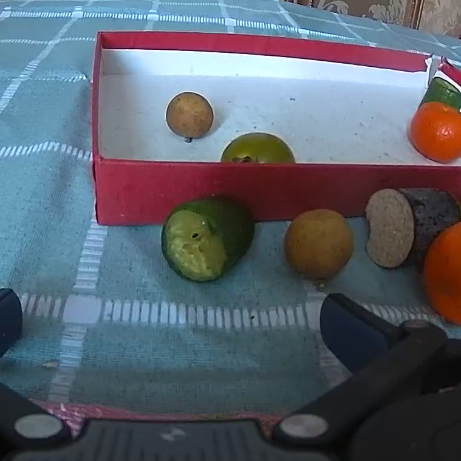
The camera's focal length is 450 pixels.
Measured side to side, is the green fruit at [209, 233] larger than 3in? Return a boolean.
False
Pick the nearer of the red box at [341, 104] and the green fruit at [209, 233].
The green fruit
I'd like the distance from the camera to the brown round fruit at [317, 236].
Approx. 6.6in
